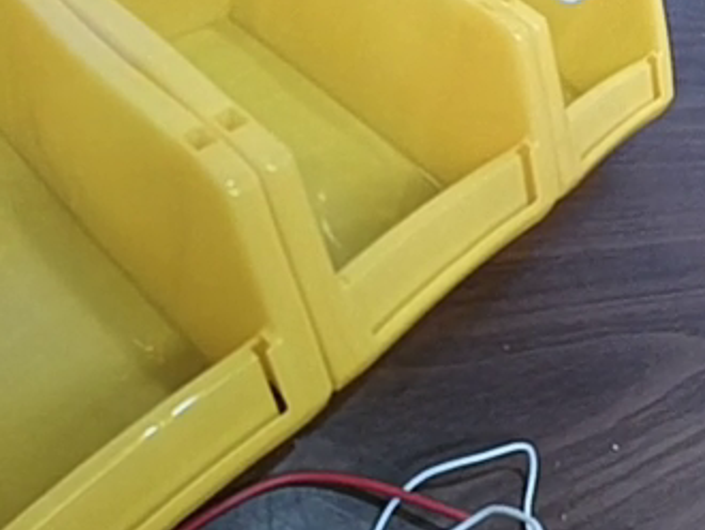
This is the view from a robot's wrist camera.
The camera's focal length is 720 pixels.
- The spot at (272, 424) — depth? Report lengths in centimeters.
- about 17.5 cm
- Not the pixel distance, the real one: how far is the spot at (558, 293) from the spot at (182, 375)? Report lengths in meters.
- about 0.146 m
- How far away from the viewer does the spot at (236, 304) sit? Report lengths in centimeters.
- about 17.9 cm
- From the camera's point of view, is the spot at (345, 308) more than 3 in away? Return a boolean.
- true
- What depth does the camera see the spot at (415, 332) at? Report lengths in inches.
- about 9.6 in
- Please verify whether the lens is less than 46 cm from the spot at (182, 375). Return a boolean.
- true
